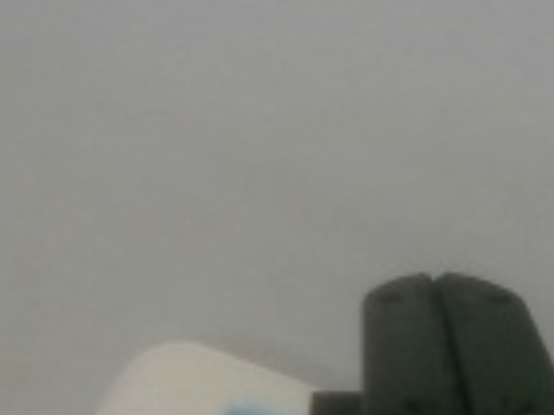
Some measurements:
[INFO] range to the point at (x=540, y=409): 0.076 meters
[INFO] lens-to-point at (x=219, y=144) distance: 0.236 meters
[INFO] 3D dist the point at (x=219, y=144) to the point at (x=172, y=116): 0.017 meters
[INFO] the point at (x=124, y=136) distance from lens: 0.242 meters
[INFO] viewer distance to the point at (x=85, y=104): 0.251 meters
